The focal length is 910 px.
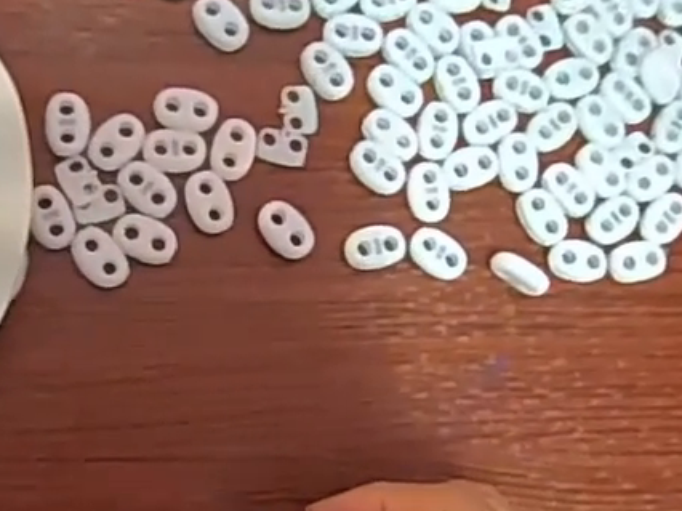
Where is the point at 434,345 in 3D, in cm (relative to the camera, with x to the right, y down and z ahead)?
(3.4, 3.4, 34.7)

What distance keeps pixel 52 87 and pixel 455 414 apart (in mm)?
189

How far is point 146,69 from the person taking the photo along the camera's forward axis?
0.333 metres

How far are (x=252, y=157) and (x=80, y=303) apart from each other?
8.3 cm

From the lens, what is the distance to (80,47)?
1.079 ft

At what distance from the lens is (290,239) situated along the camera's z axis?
334 mm

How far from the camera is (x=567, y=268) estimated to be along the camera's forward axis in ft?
1.200

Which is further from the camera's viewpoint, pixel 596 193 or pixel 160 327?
pixel 596 193

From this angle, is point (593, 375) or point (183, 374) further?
point (593, 375)

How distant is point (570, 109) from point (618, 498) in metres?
0.150

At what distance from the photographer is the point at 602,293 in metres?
0.371

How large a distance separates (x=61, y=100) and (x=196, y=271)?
0.077 meters

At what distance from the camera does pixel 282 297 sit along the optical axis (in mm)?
330

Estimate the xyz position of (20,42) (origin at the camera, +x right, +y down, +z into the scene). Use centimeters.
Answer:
(-11.5, -7.7, 32.2)

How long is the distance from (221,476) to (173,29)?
16.5 centimetres

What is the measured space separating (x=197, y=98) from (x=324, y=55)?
5.1 cm

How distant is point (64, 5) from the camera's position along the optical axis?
0.333 metres

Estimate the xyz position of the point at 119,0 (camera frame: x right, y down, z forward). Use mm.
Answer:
(-82, -94, 339)

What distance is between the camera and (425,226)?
1.156ft

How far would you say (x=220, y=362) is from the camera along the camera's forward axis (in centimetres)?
32.1

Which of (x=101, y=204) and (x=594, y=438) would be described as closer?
(x=101, y=204)
